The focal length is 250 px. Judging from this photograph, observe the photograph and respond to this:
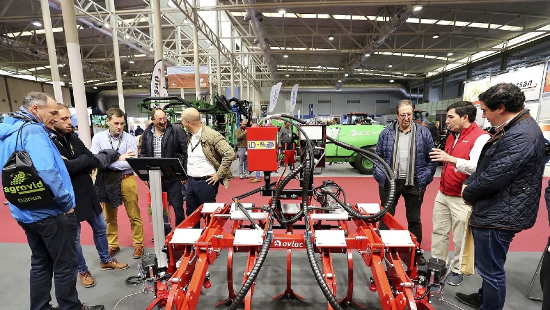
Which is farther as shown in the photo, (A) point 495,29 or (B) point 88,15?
(A) point 495,29

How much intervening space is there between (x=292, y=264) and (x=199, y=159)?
1.54m

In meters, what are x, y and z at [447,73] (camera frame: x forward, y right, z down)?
(16.77, 11.64, -5.49)

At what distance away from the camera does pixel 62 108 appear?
2.08 m

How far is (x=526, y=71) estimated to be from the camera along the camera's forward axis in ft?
22.0

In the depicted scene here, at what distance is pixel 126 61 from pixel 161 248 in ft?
52.8

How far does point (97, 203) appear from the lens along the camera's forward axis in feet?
7.70

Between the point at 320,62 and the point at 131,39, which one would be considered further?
the point at 320,62

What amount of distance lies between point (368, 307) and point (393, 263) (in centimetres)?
74

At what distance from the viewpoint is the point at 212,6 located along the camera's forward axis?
732 centimetres

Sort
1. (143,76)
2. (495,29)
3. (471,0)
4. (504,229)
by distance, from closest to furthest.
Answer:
1. (504,229)
2. (471,0)
3. (495,29)
4. (143,76)

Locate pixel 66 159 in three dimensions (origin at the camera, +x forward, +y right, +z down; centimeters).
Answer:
(206, -173, 3)

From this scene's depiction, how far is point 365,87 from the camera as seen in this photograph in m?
21.5

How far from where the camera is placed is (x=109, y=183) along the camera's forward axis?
264cm

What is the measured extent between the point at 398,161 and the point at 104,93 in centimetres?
2910

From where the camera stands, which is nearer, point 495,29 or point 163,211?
point 163,211

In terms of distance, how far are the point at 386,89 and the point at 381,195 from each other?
2134 centimetres

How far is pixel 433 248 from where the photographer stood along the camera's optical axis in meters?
2.54

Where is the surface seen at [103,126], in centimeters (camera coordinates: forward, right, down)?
(1089, -754, -127)

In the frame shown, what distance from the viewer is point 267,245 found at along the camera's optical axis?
5.07 ft

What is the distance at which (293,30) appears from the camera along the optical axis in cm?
1134

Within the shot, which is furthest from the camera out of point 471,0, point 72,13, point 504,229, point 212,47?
point 212,47

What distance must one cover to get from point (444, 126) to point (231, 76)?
11298 mm
